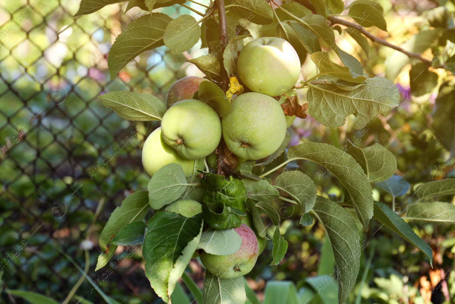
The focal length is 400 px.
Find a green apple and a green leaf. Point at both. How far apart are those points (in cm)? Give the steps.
Green apple: pixel (254, 126), depth ≈ 37.3 cm
Green leaf: pixel (352, 102), depth ≈ 40.4 cm
Offset in the image plane ≈ 10.4 cm
Depth offset = 40.4 - 37.3 = 3.1 cm
Straight-line distance = √(offset in the image plane² + depth offset²) = √(10.4² + 3.1²) = 10.9 cm
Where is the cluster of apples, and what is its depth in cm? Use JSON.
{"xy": [235, 130], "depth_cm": 38.0}
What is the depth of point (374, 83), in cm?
39.2
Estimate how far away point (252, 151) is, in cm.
39.3
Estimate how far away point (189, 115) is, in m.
0.378
